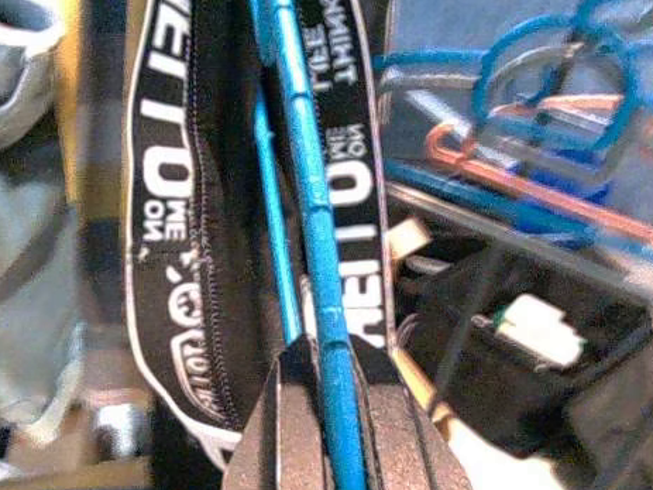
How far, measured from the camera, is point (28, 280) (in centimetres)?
36.3

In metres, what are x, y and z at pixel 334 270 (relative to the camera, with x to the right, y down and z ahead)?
(0.001, 0.004, 0.081)

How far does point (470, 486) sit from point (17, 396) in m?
0.398

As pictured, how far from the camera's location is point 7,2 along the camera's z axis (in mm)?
253

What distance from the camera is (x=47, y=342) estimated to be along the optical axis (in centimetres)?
39.8

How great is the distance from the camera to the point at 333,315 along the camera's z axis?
3.09 inches

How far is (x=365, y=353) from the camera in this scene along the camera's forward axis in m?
0.090

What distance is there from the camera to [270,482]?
0.225ft

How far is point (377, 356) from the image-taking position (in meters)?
0.089

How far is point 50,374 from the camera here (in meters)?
0.405

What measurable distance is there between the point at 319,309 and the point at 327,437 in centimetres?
1.7

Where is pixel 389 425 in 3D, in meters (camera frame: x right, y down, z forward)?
(0.009, 0.025, 0.077)

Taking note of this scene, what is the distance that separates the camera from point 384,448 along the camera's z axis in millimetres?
74

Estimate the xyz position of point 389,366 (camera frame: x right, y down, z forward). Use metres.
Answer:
(0.010, 0.019, 0.088)

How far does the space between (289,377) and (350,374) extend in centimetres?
1.1
